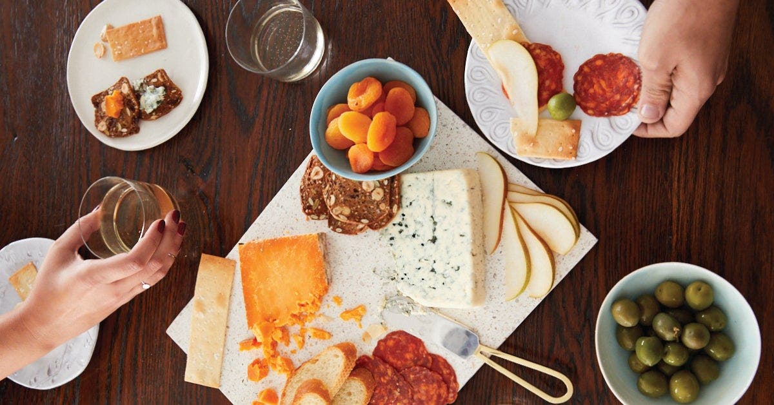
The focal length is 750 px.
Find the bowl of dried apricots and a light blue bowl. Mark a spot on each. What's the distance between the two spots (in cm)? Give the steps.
Bowl of dried apricots: at (372, 119), depth ~ 66.4 cm
Light blue bowl: at (340, 96), depth ~ 69.5 cm
Gap across the image ~ 3.9 cm
Depth gap = 69.5 - 66.4 = 3.1 cm
Straight-line distance = sqrt(gap across the image**2 + depth gap**2) = sqrt(3.9**2 + 3.1**2) = 5.0 cm
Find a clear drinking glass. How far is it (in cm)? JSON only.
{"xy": [122, 213], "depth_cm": 70.0}
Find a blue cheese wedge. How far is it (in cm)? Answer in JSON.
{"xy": [438, 238], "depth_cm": 71.4}
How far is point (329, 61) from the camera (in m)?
0.756
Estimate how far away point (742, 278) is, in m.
0.687
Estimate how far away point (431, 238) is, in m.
0.716
